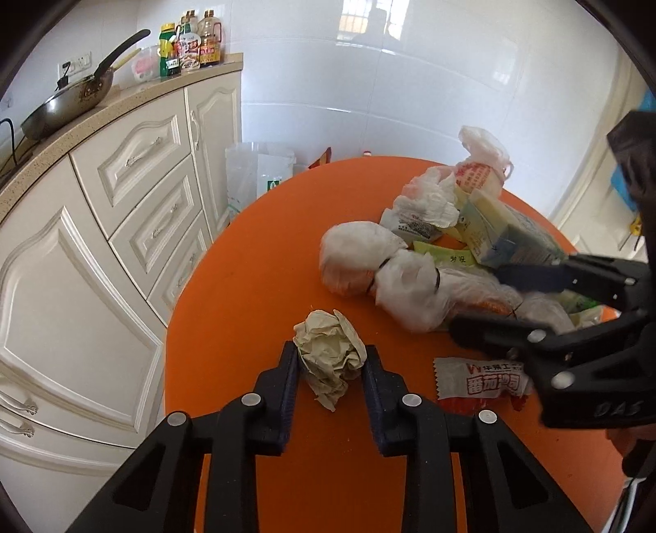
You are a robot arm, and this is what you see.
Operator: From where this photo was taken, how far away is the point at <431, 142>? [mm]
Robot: It's about 810 millimeters away.
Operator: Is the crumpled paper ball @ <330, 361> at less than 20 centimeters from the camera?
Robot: Yes
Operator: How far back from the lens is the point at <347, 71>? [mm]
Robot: Looks like 668 millimeters.
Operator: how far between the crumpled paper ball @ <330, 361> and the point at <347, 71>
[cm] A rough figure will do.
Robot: Straight line: 92 centimeters.
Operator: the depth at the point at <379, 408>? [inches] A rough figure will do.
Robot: The point at <379, 408> sits about 3 inches away.
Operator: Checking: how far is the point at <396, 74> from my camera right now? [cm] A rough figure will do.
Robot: It's 64 centimeters away.
